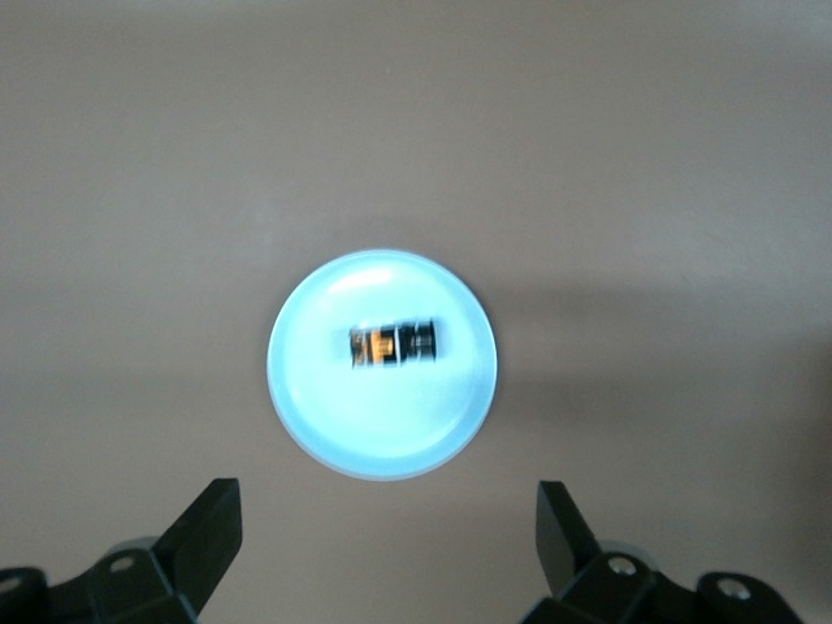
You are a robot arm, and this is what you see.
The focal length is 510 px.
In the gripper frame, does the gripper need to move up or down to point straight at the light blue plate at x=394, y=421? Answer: down
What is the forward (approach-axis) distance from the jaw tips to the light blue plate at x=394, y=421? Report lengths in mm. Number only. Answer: 256
